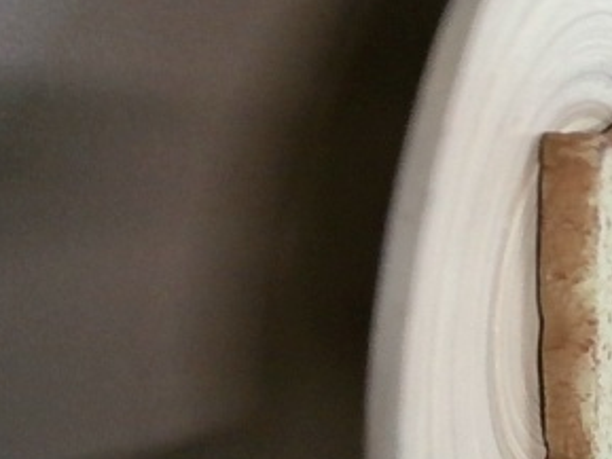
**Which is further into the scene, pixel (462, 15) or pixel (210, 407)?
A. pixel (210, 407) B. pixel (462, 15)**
A. pixel (210, 407)

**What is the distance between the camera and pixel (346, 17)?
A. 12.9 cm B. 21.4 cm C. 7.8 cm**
B. 21.4 cm

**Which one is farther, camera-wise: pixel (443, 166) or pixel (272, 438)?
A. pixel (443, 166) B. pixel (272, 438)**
B. pixel (272, 438)

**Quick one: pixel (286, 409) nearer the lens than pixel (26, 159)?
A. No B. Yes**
A. No

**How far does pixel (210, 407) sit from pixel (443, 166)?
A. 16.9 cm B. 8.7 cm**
B. 8.7 cm

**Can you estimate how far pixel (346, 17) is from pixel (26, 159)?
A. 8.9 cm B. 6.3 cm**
A. 8.9 cm

